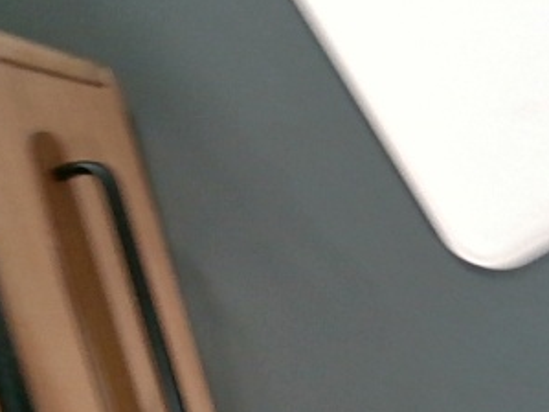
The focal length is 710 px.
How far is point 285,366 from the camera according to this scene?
491 millimetres

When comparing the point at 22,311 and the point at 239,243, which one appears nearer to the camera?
the point at 22,311

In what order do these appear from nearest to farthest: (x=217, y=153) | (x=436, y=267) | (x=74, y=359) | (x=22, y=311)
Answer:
(x=22, y=311) → (x=74, y=359) → (x=436, y=267) → (x=217, y=153)

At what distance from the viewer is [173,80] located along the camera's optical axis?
0.498 meters

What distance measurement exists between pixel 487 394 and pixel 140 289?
0.780 feet

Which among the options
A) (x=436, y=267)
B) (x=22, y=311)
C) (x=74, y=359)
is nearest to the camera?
(x=22, y=311)

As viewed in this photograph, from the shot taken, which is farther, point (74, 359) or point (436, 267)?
point (436, 267)

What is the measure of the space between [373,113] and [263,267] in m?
0.128

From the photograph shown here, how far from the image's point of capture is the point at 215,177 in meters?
0.495

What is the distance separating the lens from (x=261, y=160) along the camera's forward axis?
48.6cm

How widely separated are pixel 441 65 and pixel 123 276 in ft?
0.779

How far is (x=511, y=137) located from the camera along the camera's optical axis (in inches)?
17.63

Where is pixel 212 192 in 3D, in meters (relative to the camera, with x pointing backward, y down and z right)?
(-0.496, -0.009, -0.044)

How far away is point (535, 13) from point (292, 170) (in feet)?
0.589

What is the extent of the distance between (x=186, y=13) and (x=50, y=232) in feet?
0.688

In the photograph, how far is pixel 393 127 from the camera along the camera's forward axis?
0.463m

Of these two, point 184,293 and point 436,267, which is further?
point 184,293

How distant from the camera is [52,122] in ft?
1.281

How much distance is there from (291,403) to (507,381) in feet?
0.485

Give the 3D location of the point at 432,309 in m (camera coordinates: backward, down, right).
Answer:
(-0.465, 0.069, 0.104)

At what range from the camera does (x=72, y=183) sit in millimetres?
387

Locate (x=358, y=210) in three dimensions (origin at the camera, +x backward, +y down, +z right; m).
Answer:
(-0.473, 0.004, 0.056)

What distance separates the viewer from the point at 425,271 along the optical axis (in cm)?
46.5
